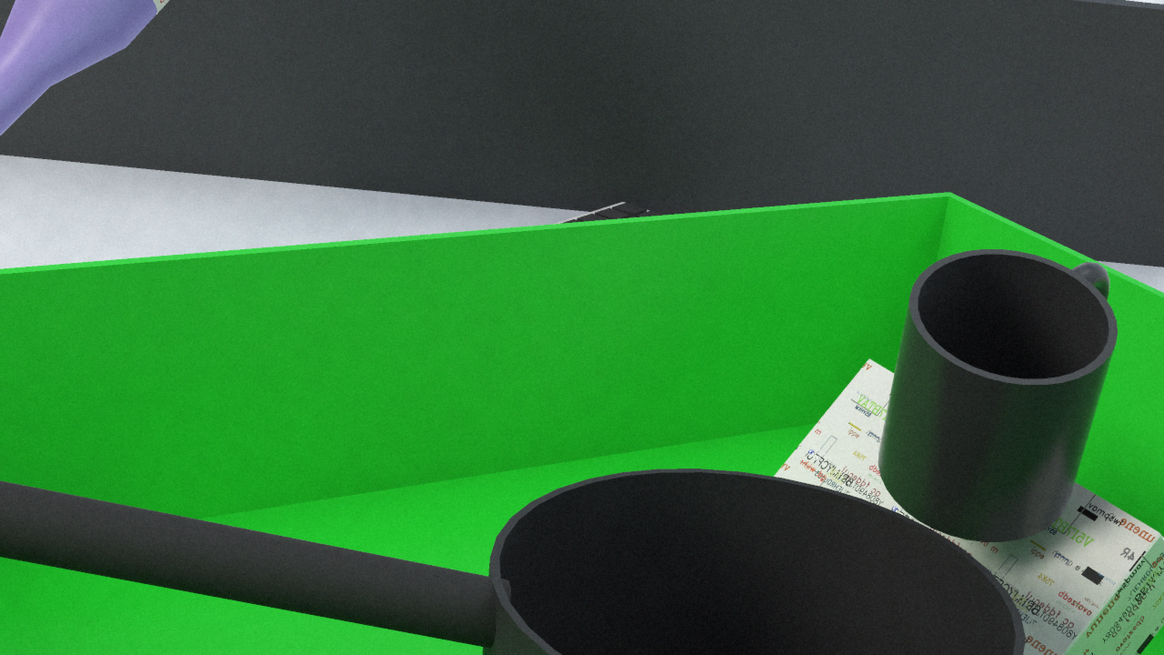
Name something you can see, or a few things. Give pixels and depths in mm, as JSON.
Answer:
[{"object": "mug", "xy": [985, 424], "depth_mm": 680}]

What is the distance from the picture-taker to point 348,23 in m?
1.237

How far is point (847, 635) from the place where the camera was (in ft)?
2.315

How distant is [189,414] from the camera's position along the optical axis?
804 mm

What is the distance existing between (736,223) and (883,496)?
7.09 inches

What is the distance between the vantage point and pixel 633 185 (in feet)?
4.211

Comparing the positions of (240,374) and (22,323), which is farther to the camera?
(240,374)

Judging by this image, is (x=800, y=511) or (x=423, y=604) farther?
(x=800, y=511)

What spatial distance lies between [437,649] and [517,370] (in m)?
0.172

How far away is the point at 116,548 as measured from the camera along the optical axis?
1.879 feet

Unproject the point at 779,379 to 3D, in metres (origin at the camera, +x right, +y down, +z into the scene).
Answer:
(0.098, 0.026, 0.971)

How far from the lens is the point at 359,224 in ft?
3.979

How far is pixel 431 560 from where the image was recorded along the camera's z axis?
2.671 feet

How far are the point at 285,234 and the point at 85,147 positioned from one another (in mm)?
172

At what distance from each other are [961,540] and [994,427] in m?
0.090

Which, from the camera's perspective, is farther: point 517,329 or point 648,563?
point 517,329

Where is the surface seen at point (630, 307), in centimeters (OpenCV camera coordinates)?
(2.2, -0.9, 90.5)

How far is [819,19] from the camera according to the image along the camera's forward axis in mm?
1248
